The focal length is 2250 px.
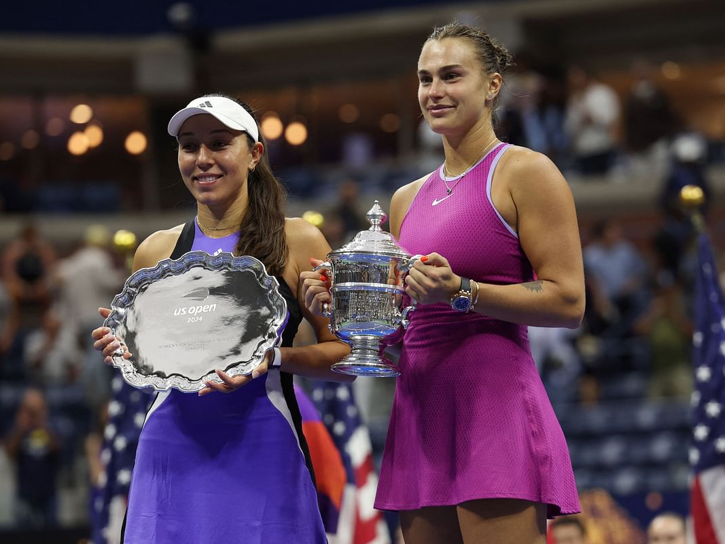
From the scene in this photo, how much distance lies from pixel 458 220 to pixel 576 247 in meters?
0.31

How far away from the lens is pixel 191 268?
566 cm

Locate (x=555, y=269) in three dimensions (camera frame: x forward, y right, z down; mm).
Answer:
(5333, 458, -6)

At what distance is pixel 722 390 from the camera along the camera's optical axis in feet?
31.6

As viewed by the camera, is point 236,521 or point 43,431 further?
point 43,431

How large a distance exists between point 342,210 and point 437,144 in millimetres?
4450

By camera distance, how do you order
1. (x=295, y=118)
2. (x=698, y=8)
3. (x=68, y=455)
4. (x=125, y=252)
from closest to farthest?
(x=125, y=252)
(x=68, y=455)
(x=698, y=8)
(x=295, y=118)

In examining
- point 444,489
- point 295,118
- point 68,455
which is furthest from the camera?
point 295,118

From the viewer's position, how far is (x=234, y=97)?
6136 millimetres

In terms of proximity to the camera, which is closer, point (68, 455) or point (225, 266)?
point (225, 266)

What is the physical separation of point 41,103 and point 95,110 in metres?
1.05

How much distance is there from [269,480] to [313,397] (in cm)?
517

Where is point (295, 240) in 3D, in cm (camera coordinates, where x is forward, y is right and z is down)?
(595, -18, -8)

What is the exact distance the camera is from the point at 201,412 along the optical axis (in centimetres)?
557

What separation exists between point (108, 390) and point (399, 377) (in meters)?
13.3

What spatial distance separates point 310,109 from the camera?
1466 inches

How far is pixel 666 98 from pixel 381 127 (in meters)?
10.5

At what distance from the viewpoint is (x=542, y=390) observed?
217 inches

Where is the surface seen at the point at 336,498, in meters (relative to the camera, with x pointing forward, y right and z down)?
(9.36, -0.11, 0.94)

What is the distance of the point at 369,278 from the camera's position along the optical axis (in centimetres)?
530

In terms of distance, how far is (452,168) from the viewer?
5815 mm

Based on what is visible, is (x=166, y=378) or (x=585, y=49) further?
(x=585, y=49)

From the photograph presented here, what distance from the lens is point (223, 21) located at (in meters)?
34.3
